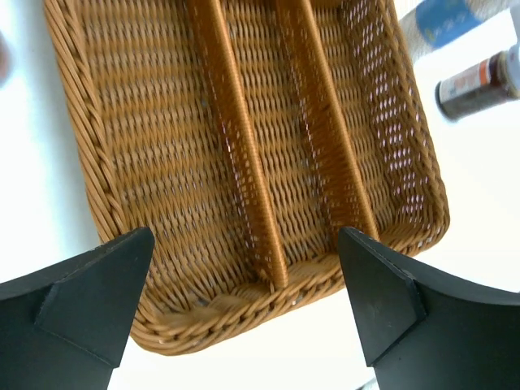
Would the gripper still be short of the wicker tray at (x=246, y=127) after advancing 20 cm in the direction it points?
A: Yes
B: No
B: No
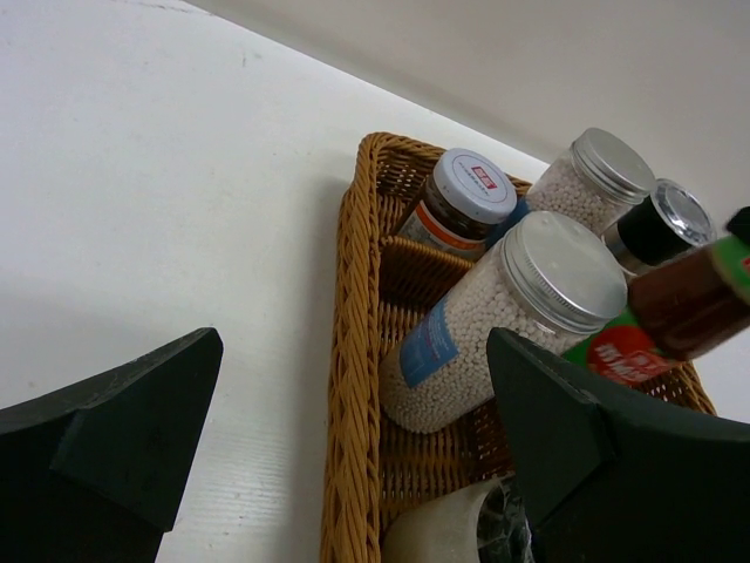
Would the gripper still be short of the red sauce bottle after advancing 2.6 cm in the direction it points?
A: Yes
B: No
A: Yes
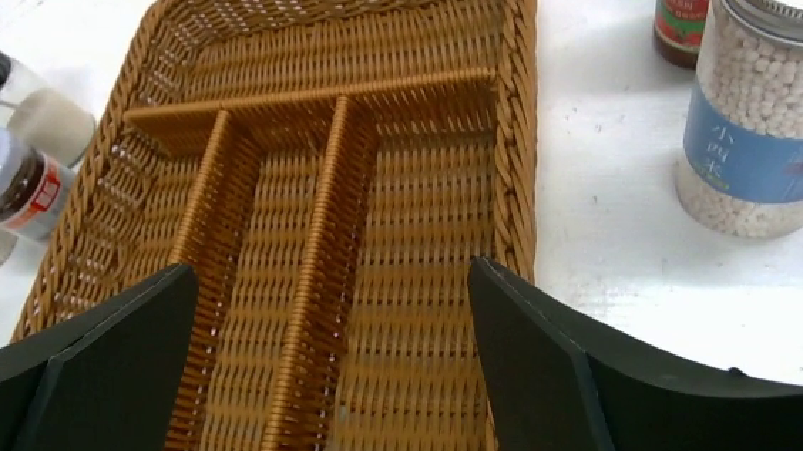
Would the gripper still be short of the tray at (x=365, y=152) after advancing 33 cm in the direction it points?
A: Yes
B: No
B: No
